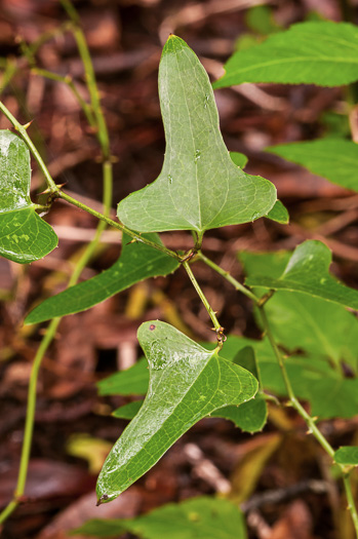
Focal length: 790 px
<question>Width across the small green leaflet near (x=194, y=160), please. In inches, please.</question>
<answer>2 in</answer>
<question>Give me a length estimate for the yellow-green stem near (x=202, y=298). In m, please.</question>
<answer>0.03 m</answer>
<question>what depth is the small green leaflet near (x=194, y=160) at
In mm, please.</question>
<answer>289 mm</answer>
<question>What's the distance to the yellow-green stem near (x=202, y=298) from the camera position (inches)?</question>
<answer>12 in</answer>
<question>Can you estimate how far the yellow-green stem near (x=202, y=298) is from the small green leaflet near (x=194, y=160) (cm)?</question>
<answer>5 cm</answer>
